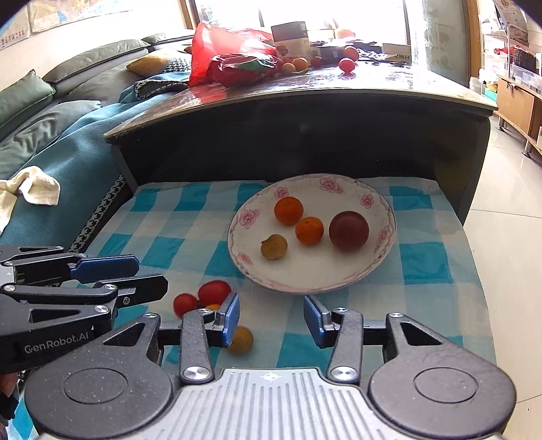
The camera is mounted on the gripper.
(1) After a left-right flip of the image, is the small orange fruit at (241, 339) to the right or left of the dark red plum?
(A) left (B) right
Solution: B
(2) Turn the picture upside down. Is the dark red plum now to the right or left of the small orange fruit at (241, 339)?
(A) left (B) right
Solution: A
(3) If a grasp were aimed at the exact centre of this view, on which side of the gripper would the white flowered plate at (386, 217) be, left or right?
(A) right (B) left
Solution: A
